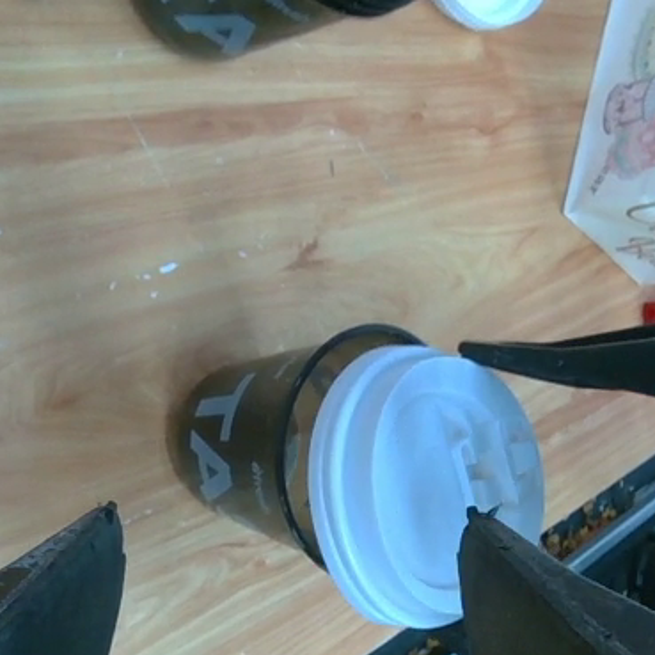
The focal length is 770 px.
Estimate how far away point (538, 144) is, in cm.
47.5
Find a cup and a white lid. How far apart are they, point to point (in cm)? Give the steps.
Cup: at (348, 439), depth ≈ 21.8 cm
White lid: at (423, 435), depth ≈ 22.7 cm
Gap in the image plane ≈ 2.3 cm
Depth gap = 22.7 - 21.8 = 0.9 cm
Total distance = √(gap in the image plane² + depth gap²) = √(2.3² + 0.9²) = 2.5 cm
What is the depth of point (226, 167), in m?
0.332
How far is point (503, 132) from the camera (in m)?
0.452
